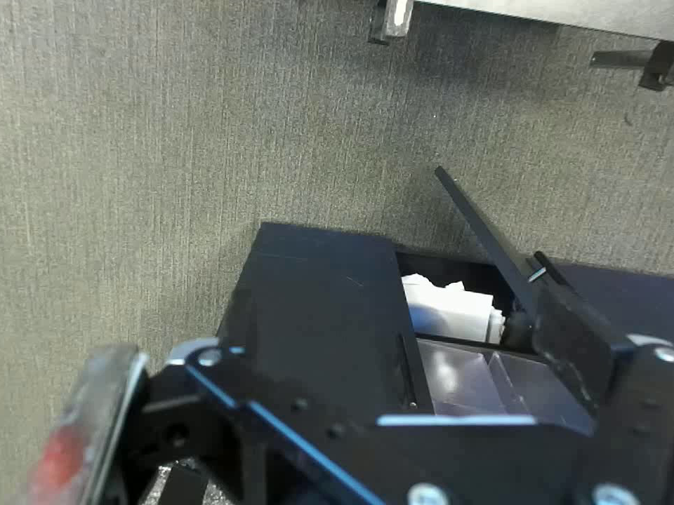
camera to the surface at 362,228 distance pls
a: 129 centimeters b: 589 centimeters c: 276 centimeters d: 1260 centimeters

a

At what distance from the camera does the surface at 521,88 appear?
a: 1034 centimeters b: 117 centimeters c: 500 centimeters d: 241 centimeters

b

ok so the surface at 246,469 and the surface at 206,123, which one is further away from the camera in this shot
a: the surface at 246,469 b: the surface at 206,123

b

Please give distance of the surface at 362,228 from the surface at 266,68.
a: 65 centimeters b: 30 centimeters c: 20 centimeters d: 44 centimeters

d

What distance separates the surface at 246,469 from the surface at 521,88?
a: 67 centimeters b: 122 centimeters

b

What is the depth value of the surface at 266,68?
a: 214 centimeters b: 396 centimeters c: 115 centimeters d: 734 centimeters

c

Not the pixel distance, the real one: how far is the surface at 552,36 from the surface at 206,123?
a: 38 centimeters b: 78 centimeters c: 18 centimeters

b

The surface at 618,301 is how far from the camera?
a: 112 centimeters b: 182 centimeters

a

